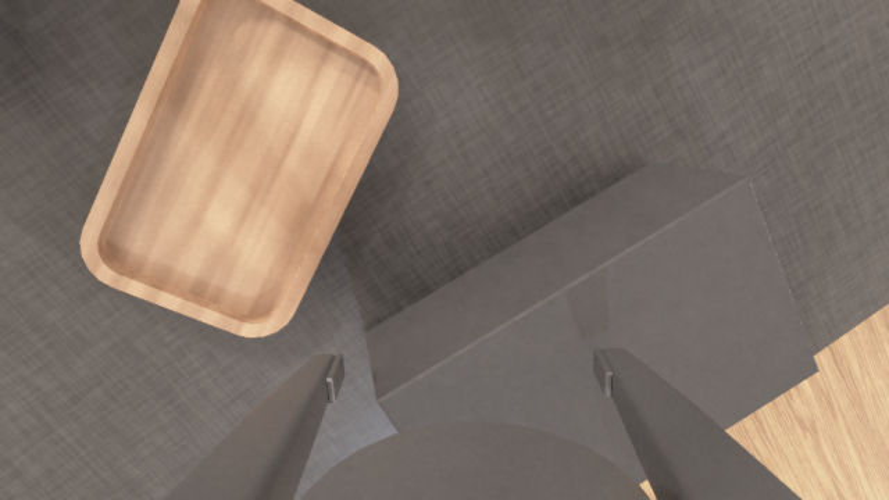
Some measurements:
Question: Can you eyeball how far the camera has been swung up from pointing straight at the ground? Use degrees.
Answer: 18°.

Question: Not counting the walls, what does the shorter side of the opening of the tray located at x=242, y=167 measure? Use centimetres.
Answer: 5.8 cm.

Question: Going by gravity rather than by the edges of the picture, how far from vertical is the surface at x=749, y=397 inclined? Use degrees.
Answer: 90°.

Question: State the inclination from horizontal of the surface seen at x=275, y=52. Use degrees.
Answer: 0°.

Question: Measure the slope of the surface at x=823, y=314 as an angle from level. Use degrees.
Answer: 0°.

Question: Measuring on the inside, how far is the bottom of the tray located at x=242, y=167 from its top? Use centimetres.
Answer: 0.8 cm.

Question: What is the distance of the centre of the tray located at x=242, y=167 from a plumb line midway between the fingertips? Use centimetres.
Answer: 8.2 cm.

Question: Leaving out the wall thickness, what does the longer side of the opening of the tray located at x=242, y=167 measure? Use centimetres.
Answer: 9.4 cm.

